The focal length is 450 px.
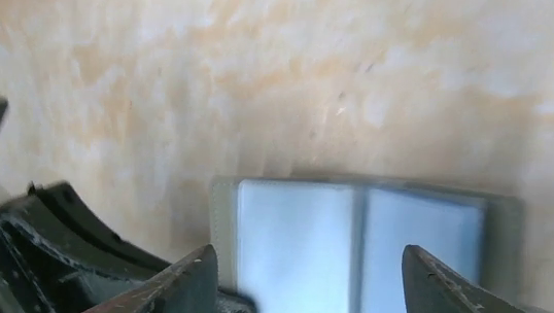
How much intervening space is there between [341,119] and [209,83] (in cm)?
8.9

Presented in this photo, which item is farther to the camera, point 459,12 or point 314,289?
point 314,289

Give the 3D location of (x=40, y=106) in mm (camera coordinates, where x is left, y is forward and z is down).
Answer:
(182, 368, -38)

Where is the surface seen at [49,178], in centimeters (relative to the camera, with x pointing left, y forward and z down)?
(17.8, 36.8, 1.8)

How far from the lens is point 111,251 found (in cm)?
22.6

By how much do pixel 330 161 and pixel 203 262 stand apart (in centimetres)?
11.6

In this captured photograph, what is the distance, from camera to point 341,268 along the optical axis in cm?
20.8

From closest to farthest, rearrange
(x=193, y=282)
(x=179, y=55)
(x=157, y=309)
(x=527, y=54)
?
(x=157, y=309), (x=193, y=282), (x=527, y=54), (x=179, y=55)

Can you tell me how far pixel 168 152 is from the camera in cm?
29.3

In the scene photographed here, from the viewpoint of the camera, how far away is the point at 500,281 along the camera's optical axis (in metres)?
0.183

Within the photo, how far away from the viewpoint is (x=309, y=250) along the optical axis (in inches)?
8.32

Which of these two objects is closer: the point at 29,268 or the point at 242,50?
the point at 29,268

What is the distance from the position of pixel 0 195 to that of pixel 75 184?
0.417ft

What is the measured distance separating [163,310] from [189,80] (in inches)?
7.97

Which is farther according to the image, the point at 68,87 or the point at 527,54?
the point at 68,87

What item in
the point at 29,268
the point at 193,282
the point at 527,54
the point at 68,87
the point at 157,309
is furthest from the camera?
the point at 68,87

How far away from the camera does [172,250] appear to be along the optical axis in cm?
29.6

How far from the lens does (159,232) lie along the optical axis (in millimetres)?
303

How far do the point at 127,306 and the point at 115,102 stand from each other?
248 millimetres

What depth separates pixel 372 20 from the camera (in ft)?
0.700

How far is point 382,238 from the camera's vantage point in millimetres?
197

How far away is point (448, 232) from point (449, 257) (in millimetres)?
11

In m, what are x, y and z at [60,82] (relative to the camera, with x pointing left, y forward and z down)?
(0.160, 0.352, -0.054)
